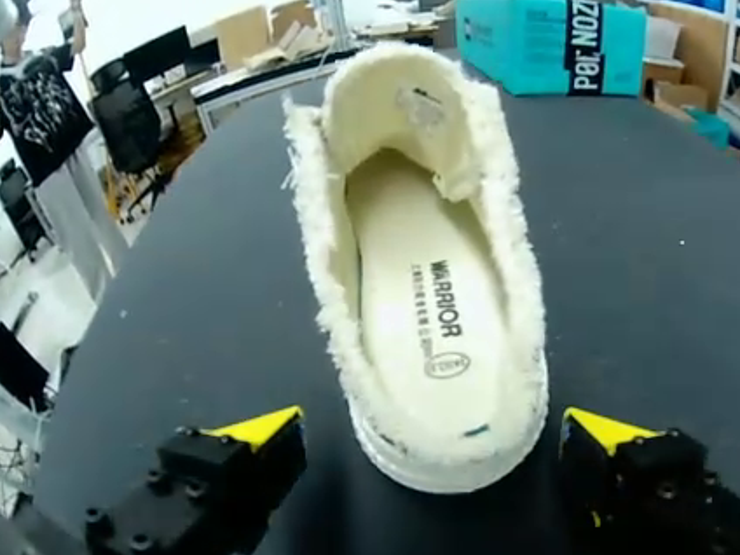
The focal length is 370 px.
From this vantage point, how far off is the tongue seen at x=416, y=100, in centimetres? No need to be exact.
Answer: 12 centimetres, roughly.
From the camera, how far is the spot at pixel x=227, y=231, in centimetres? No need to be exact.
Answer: It's about 29 centimetres away.
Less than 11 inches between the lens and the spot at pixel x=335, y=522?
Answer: yep
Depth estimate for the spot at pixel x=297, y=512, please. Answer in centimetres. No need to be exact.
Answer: The camera is 12 centimetres from the spot at pixel x=297, y=512.
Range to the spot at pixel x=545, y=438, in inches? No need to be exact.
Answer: 5 inches.
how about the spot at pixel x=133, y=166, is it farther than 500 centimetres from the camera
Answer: nope
